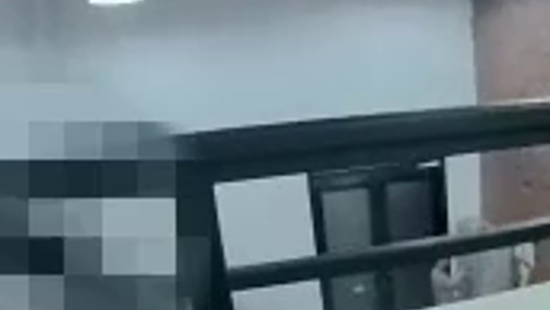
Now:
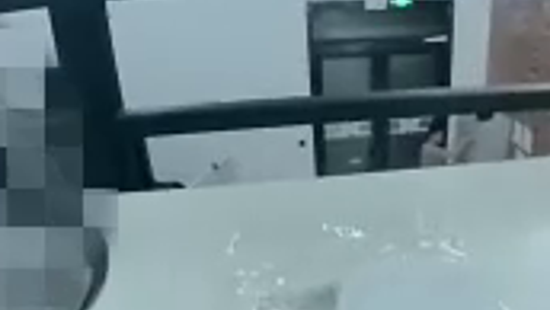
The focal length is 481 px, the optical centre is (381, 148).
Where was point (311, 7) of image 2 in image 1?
hidden
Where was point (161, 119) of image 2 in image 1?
[250, 273]
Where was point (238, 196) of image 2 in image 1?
out of view
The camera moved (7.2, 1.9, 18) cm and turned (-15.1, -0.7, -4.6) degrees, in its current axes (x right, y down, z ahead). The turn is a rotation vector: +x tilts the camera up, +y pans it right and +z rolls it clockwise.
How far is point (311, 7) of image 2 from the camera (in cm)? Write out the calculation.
Match in image 1: hidden, so can't triangulate
Estimated depth ≈ 561.8 cm
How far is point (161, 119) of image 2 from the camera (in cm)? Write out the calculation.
Match in image 1: (250, 273)
Lens distortion: too large to triangulate
Estimated depth ≈ 56.8 cm
